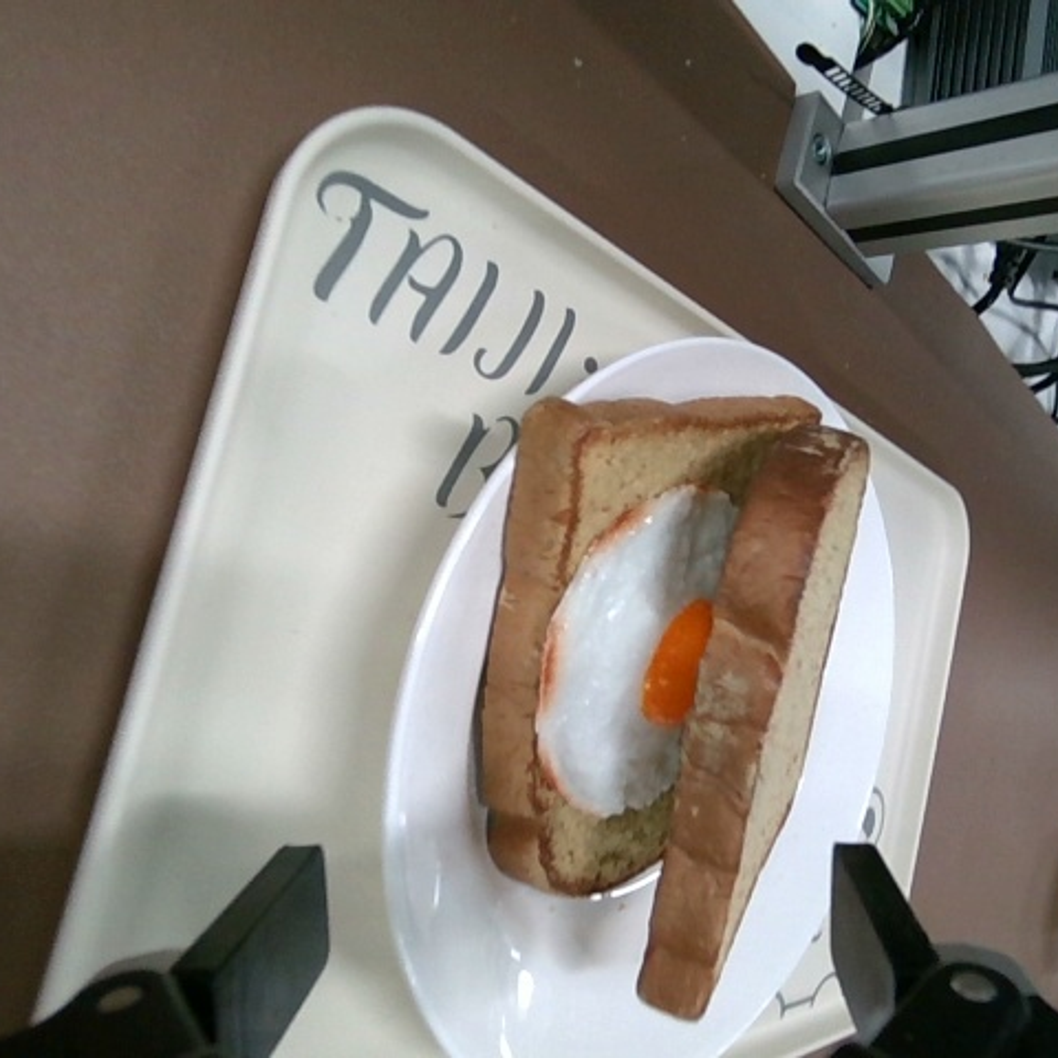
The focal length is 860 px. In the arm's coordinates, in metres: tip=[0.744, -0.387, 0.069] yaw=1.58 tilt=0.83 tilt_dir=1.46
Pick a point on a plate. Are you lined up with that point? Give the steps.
Plate: at (477, 929)
Going straight down, the gripper lands at: (440, 788)
Offset right in the picture: about 0.013 m
Offset up in the picture: about -0.046 m
Picture right, in the arm's axes = (cos(yaw), sin(yaw)) = (cos(1.58), sin(1.58)) = (-0.009, 1.000)
Picture up, in the arm's axes = (-sin(yaw), cos(yaw)) = (-1.000, -0.009)
Move = offset right * picture right + offset up * picture up = 0.013 * (-0.009, 1.000) + (-0.046) * (-1.000, -0.009) = (0.046, 0.013) m
Target = tip + move = (0.744, -0.387) + (0.046, 0.013) = (0.790, -0.374) m
Length of the move = sqrt(0.046^2 + 0.013^2) = 0.048 m
Lined up (within 0.02 m)? 0.048 >= 0.02, so no
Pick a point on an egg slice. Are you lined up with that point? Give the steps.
Egg slice: at (629, 664)
Going straight down, the gripper lands at: (440, 788)
Offset right in the picture: about 0.040 m
Offset up in the picture: about 0.024 m
Picture right, in the arm's axes = (cos(yaw), sin(yaw)) = (cos(1.58), sin(1.58)) = (-0.009, 1.000)
Picture up, in the arm's axes = (-sin(yaw), cos(yaw)) = (-1.000, -0.009)
Move = offset right * picture right + offset up * picture up = 0.040 * (-0.009, 1.000) + 0.024 * (-1.000, -0.009) = (-0.024, 0.040) m
Target = tip + move = (0.744, -0.387) + (-0.024, 0.040) = (0.720, -0.347) m
Length of the move = sqrt((-0.024)^2 + 0.040^2) = 0.047 m
Lined up (within 0.02 m)? 0.047 >= 0.02, so no
